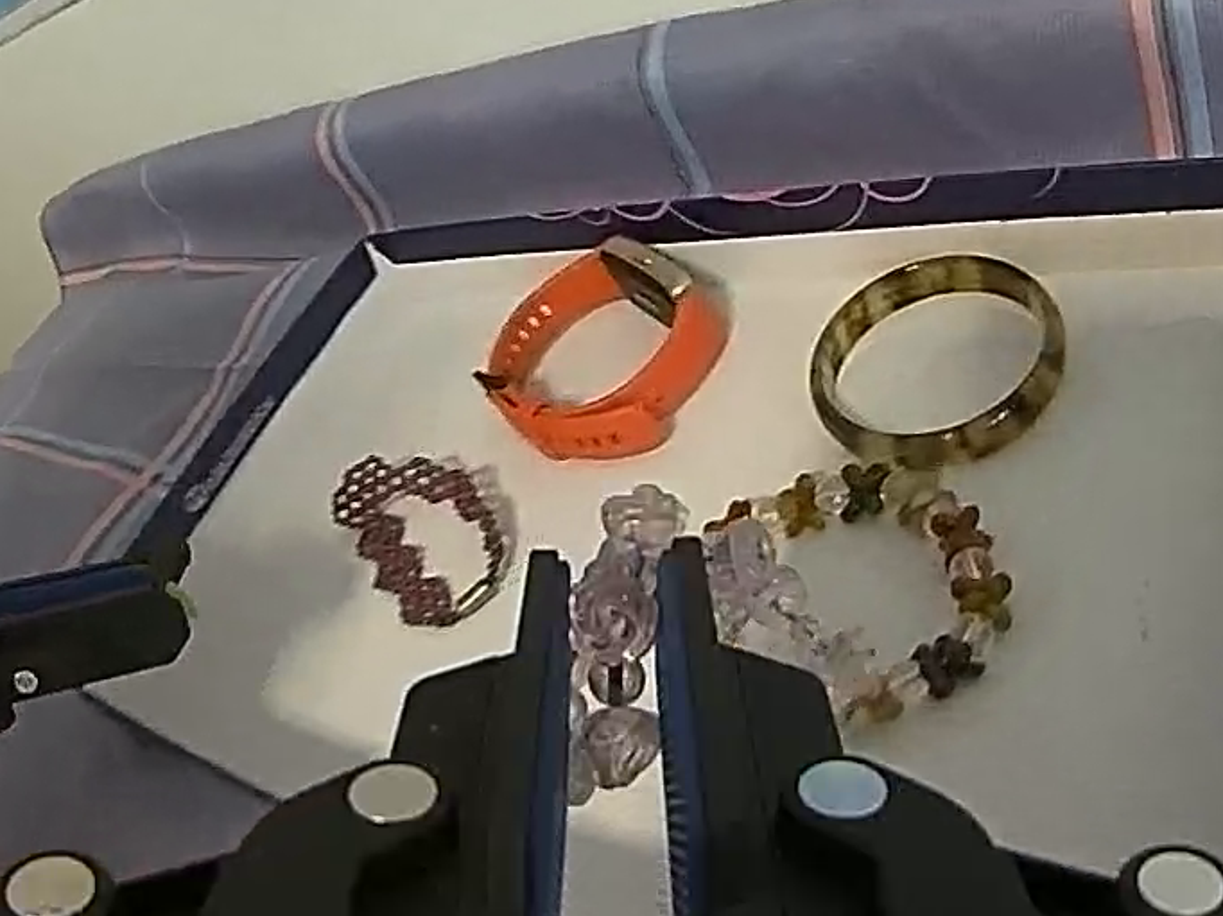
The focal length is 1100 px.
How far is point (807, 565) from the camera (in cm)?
23.1
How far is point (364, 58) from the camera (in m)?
0.460
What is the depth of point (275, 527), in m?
0.326
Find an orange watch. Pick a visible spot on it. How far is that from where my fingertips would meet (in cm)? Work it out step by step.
Where the fingertips would meet: at (613, 614), depth ≈ 12.9 cm
Orange watch: at (633, 418), depth ≈ 27.1 cm
Ahead = object depth - fingertip depth = 27.1 - 12.9 = 14.2 cm
Right of the fingertips ≈ 0.6 cm
Down from the fingertips ≈ -1.0 cm
Straight-line distance = sqrt(ahead^2 + right^2 + down^2) = sqrt(14.2^2 + 0.6^2 + (-1.0)^2) = 14.2 cm
